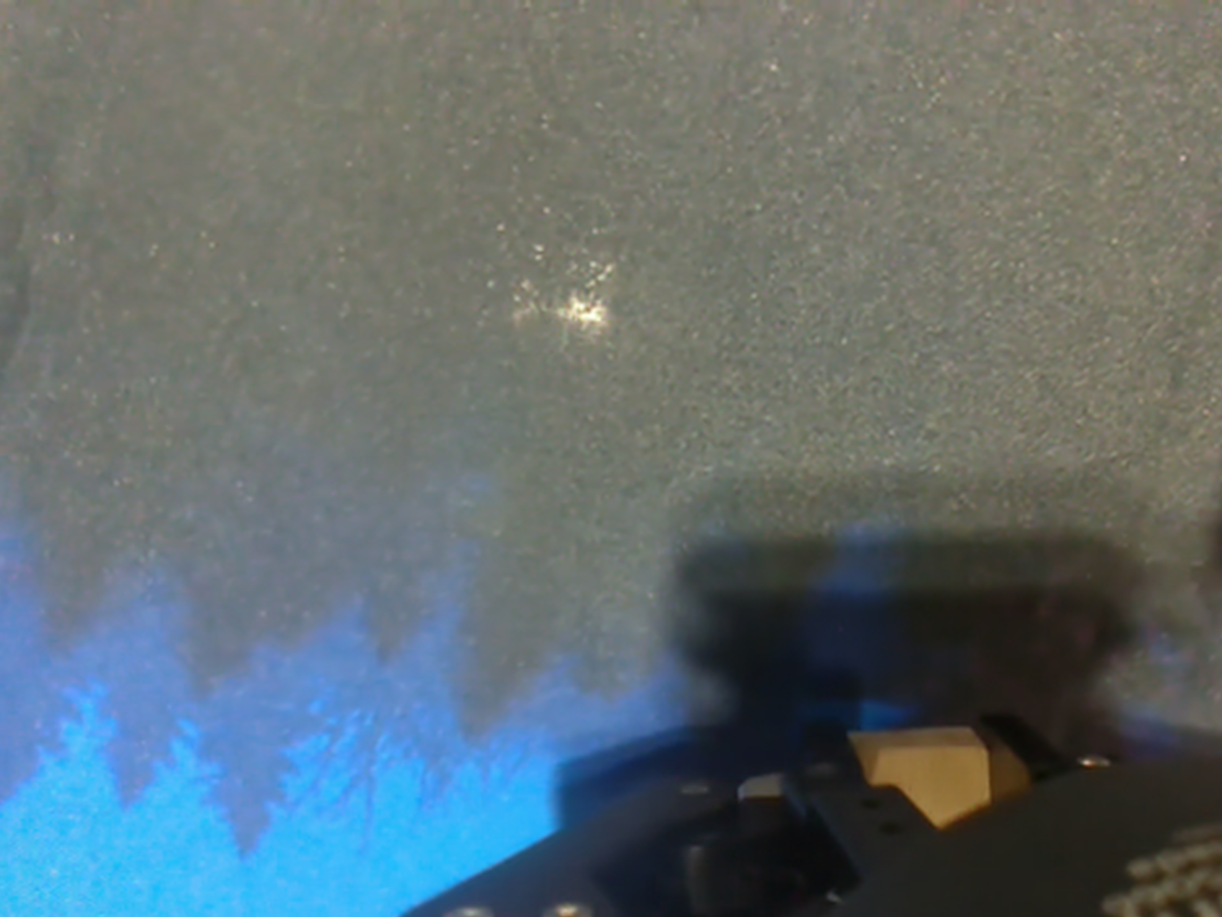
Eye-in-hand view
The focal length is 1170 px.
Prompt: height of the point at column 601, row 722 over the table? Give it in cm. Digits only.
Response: 0

